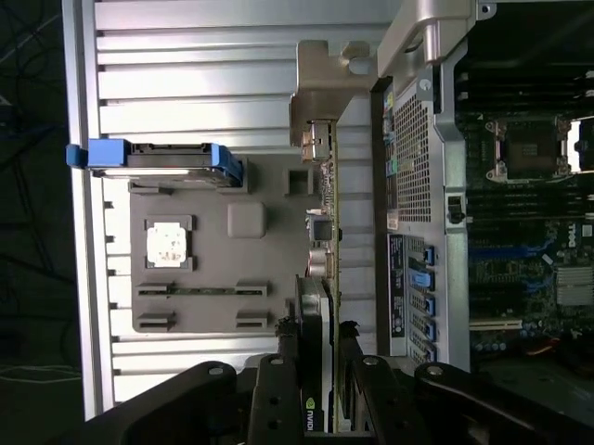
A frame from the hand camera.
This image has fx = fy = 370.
I'd like the distance from the camera to pixel <560, 304>. Give it in centimeters. Answer in JSON.
Answer: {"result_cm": 42.0}
At which pixel can you see the gpu, and how far away, in centimeters? Answer in JSON.
Answer: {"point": [320, 279], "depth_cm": 15.1}
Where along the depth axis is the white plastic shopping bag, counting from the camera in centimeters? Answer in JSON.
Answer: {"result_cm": null}
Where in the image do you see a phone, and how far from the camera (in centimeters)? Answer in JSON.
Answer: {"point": null, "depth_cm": null}
Estimate the distance that separates pixel <71, 360> and pixel <28, 69>. Give it in centimeters. Answer in JSON.
Answer: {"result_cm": 101.0}
